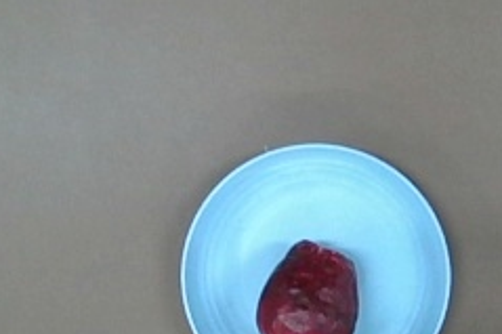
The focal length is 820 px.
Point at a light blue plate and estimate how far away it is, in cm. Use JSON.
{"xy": [332, 196], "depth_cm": 61.3}
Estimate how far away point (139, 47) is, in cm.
61.4
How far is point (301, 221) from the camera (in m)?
0.615
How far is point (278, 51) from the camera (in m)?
0.613
